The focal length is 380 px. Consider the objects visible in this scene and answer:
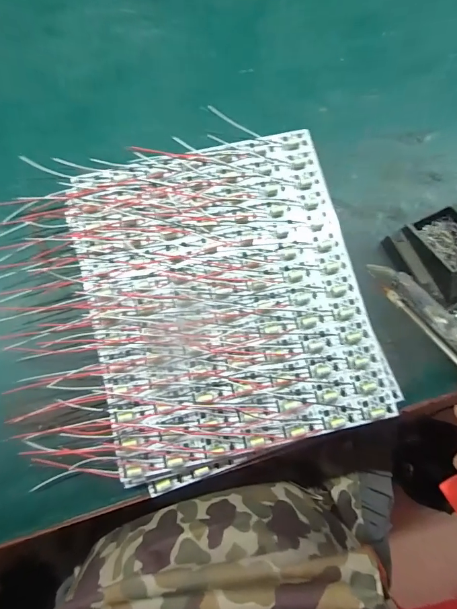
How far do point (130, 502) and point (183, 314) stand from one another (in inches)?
6.82

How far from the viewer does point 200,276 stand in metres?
0.35

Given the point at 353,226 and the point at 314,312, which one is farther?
the point at 353,226

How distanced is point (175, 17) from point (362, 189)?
0.28 m

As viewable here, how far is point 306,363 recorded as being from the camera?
0.34 m

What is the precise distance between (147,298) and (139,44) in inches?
11.53

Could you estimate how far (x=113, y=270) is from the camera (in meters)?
0.35

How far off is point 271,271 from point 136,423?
183mm

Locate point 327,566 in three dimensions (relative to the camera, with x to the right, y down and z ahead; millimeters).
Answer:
(73, 193, 274)

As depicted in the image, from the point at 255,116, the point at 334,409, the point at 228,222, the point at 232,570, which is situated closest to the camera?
the point at 232,570

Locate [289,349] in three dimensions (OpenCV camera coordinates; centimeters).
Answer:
(5.5, 4.1, 33.9)

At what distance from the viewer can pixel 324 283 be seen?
354mm

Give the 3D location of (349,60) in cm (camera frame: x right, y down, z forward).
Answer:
(13.7, -27.6, 43.5)

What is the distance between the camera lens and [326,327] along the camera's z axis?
0.34 meters

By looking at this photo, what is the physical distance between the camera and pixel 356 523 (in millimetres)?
440

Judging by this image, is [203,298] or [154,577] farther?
[203,298]

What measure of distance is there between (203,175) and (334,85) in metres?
0.19

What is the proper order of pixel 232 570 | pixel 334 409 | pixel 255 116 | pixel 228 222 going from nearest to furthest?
pixel 232 570, pixel 334 409, pixel 228 222, pixel 255 116

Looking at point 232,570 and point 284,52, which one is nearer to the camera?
point 232,570

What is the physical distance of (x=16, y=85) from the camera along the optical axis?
42.9 cm

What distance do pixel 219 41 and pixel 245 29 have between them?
40mm

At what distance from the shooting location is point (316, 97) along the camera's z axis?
1.406 ft

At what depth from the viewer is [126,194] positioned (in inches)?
14.66
